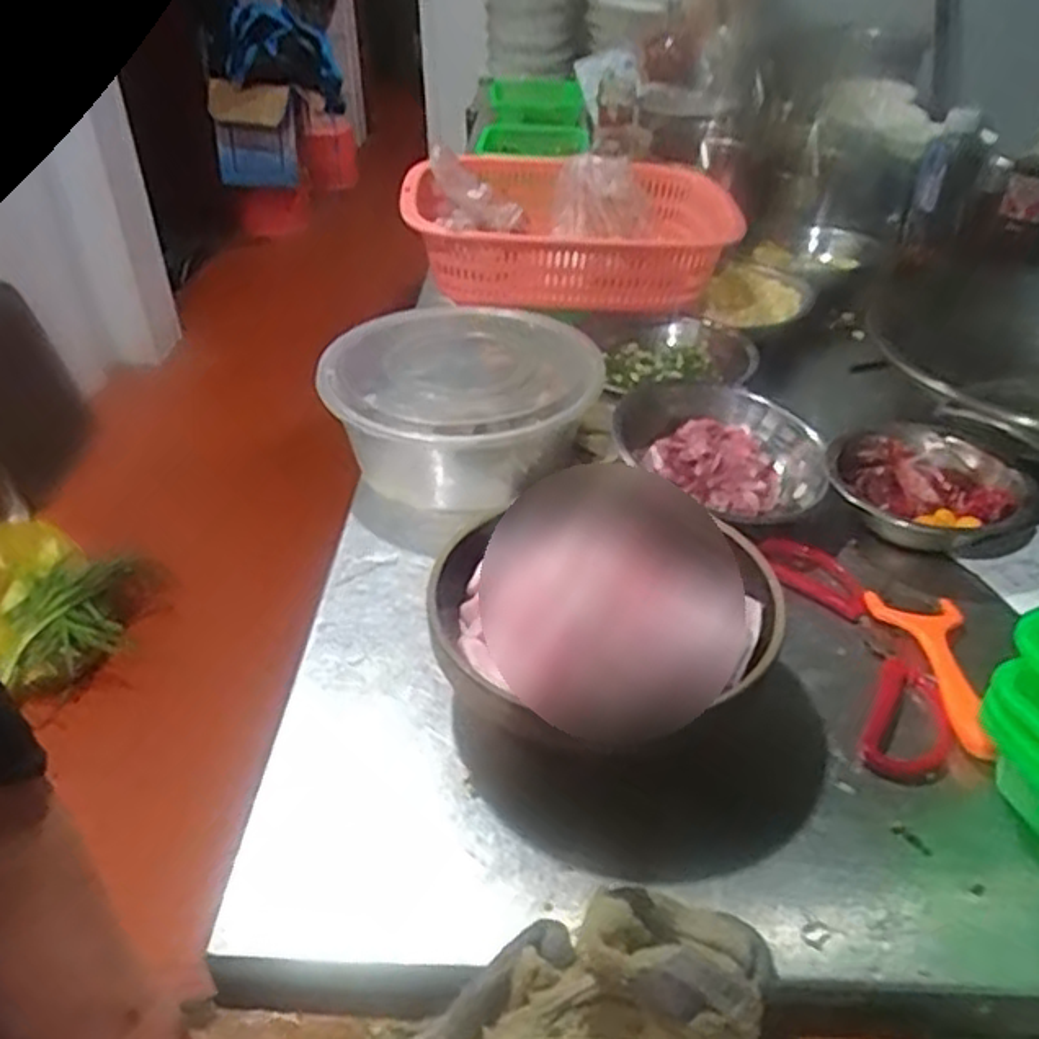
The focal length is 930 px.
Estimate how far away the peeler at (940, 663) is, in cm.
61.8
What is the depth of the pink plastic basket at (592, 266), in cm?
97.4
